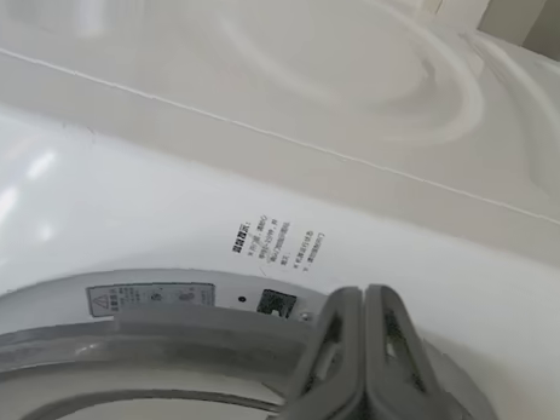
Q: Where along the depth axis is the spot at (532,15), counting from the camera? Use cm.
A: 105.8 cm.
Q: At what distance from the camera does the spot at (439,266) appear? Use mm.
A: 325 mm.
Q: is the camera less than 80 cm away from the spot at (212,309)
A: Yes.
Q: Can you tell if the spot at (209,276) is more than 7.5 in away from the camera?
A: Yes.
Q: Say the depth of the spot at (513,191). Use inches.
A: 14.8 in.
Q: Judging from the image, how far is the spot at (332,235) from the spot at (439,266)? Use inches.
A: 2.5 in.
